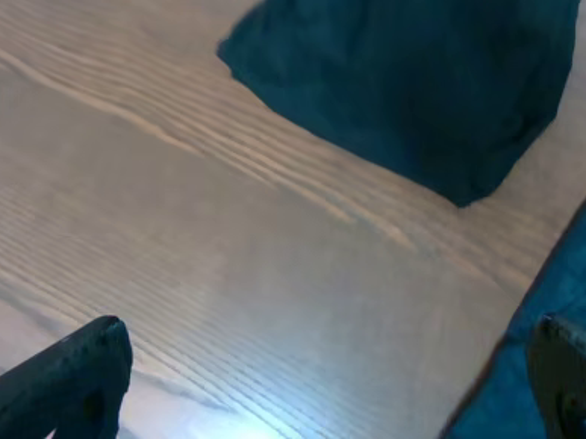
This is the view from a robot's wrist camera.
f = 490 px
If the hand keeps moving straight where it points, how far until the fingertips are level with the dark garment located at x=402, y=46? No need to be exact. Write numbers in words. -> thirty-eight centimetres
What lateral offset do the fingertips have to make up to be aligned with the dark garment located at x=402, y=46? No need to be exact. Write numbers in words. -> right: seven centimetres
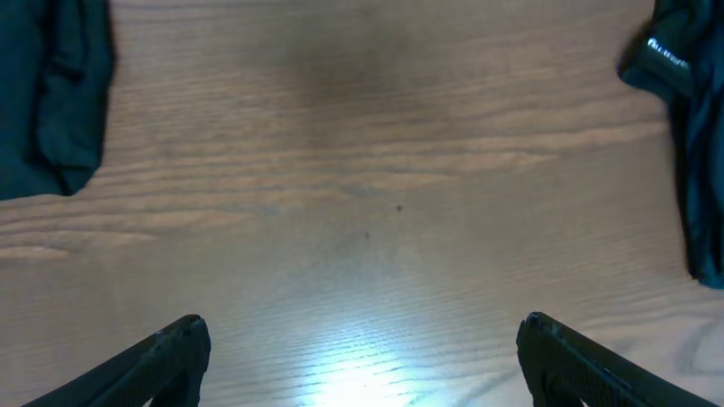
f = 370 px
If the hand keeps moving straight where it points, how far until the fingertips are level with the dark garment located at x=57, y=61? No need to be exact. Write numbers in words. -> twenty-five centimetres
What lateral offset do the fingertips have to make up to be aligned with the dark garment located at x=57, y=61? No need to be exact. Write numbers in words. -> left: twenty-five centimetres
